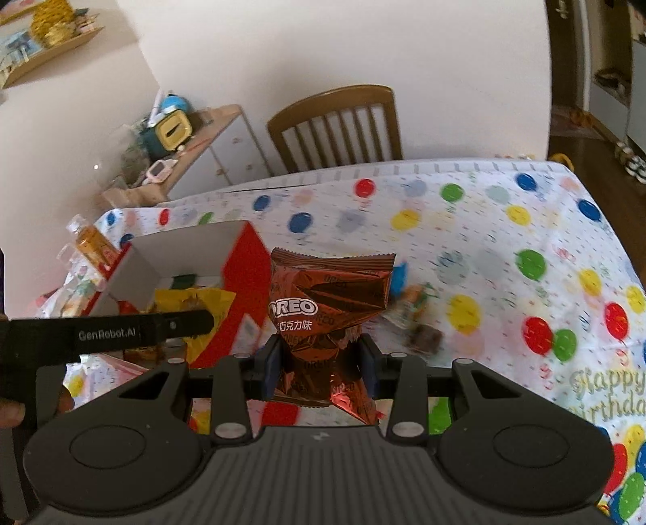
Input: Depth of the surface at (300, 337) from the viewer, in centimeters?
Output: 12.3
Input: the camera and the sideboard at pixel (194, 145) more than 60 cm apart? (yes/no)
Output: yes
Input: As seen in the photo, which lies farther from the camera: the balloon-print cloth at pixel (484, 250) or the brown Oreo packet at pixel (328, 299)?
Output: balloon-print cloth
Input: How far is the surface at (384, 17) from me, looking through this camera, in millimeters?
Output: 743
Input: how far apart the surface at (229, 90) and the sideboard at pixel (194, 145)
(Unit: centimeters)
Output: 32.1
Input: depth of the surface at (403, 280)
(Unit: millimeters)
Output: 318
